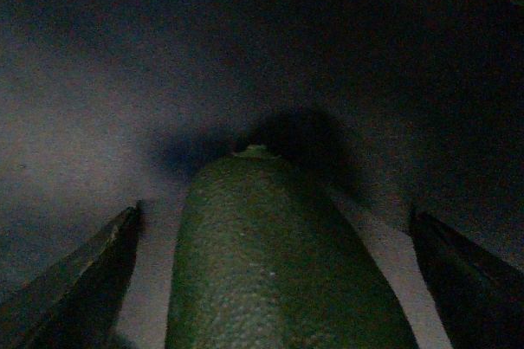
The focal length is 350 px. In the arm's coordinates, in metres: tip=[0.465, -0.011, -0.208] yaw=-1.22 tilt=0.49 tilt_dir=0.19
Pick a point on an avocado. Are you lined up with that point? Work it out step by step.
Avocado: at (273, 281)
Where the gripper would land: (274, 222)
Error right in the image ≈ -0.008 m
Error up in the image ≈ 0.002 m
Image right, in the arm's axes = (cos(yaw), sin(yaw)) = (cos(-1.22), sin(-1.22)) = (0.344, -0.939)
Image up, in the arm's axes = (-sin(yaw), cos(yaw)) = (0.939, 0.344)
Move = error right × image right + error up × image up = -0.008 × (0.344, -0.939) + 0.002 × (0.939, 0.344) = (-0.001, 0.008) m
Target = tip + move = (0.465, -0.011) + (-0.001, 0.008) = (0.464, -0.003) m
Distance to move = √((-0.001)² + 0.008²) = 0.008 m
Lined up (within 0.02 m)? 0.008 < 0.02, so yes
